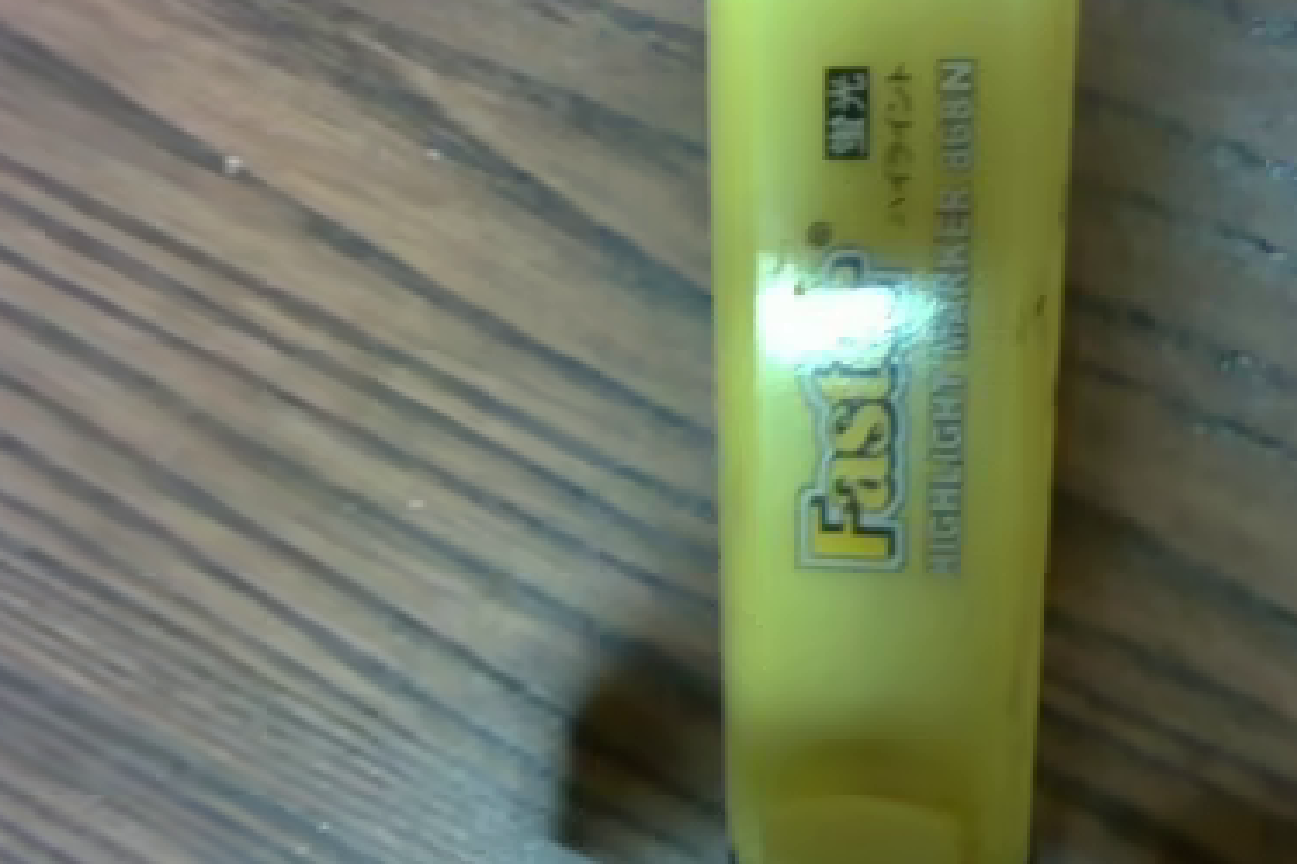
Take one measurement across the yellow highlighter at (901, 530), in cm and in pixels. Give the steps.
Actual size ~ 2.3 cm
Endpoints: (723, 530), (1045, 530)
Apparent size = 1045 - 723 = 322 px
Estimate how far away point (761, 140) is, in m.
0.074
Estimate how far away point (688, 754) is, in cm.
10.4
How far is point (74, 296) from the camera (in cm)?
10.4
